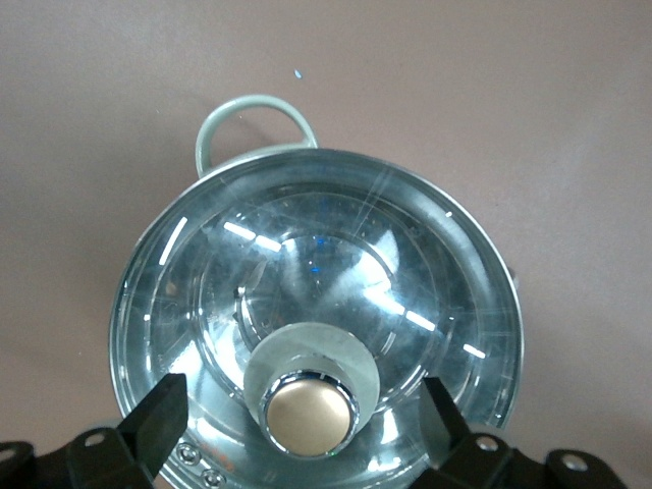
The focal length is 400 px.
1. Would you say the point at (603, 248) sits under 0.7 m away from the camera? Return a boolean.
True
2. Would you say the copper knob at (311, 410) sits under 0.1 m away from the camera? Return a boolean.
False
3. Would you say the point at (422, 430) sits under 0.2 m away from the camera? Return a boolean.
True
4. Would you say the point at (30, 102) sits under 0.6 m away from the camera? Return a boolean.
True
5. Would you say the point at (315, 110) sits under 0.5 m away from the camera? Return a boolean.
True
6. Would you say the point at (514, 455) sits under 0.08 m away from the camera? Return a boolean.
False
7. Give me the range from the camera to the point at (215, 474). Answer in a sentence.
Its depth is about 0.246 m.
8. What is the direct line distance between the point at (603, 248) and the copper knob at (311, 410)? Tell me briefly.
Approximately 0.319 m.
